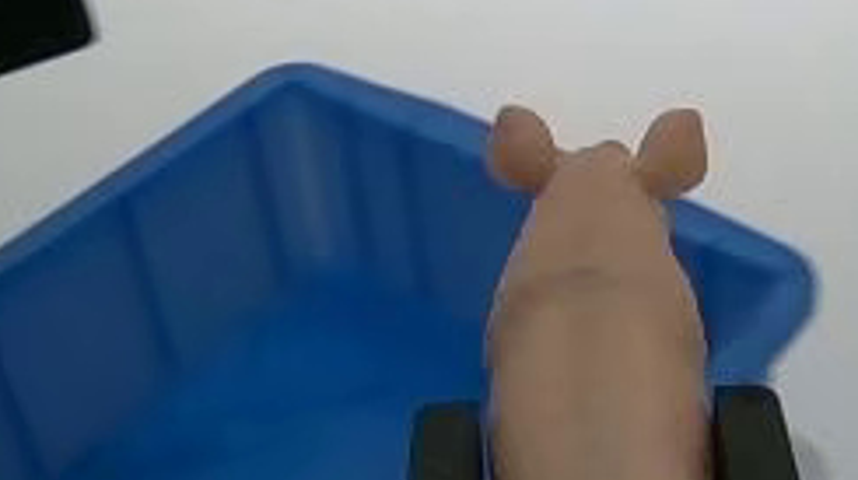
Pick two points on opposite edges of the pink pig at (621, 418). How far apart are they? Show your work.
Physical size ≈ 2.5 cm
Opposite edges: (492, 418), (705, 418)
Size in pixels = 705 - 492 = 213 px
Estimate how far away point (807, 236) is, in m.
0.445
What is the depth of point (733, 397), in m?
0.165
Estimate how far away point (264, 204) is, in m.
0.411
